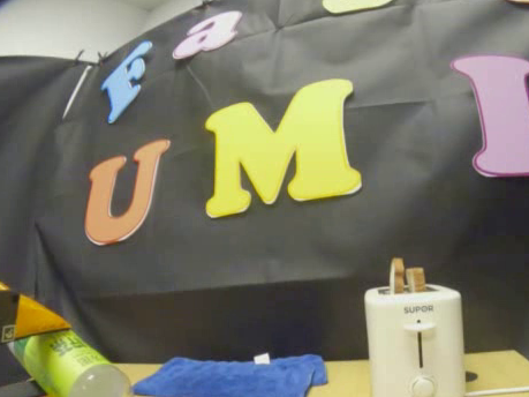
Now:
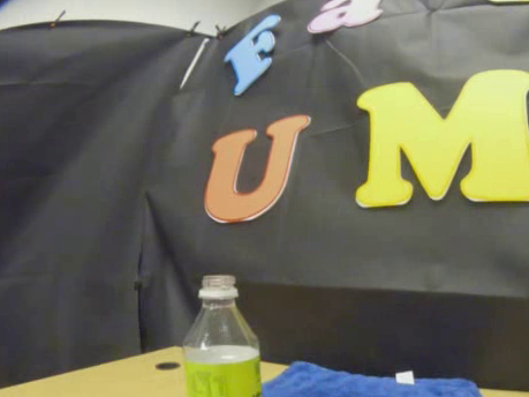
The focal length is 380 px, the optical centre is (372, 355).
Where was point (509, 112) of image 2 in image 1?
[328, 118]
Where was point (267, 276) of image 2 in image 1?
[140, 287]
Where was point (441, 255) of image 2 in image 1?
[276, 251]
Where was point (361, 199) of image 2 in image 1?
[210, 210]
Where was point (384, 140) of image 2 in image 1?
[226, 156]
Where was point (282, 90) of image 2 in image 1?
[148, 116]
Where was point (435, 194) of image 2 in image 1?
[268, 199]
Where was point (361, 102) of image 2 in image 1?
[208, 124]
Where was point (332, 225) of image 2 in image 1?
[189, 236]
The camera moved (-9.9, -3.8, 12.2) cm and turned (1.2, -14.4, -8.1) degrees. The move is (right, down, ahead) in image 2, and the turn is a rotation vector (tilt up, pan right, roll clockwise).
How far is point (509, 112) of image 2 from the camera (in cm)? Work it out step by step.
Match in image 1: (328, 118)
Lens distortion: too large to triangulate
Depth ≈ 53.8 cm
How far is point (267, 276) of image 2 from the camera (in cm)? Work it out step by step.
Match in image 1: (140, 287)
Lens distortion: too large to triangulate
Depth ≈ 86.3 cm
